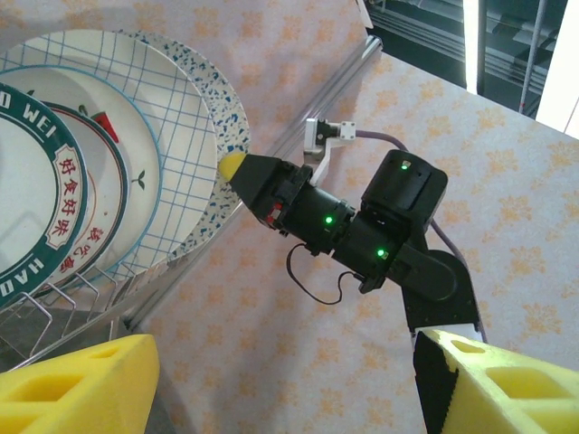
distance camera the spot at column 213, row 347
83.0 cm.
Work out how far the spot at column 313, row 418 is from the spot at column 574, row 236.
56.0 cm.
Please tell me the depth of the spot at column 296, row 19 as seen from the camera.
70.1 cm.
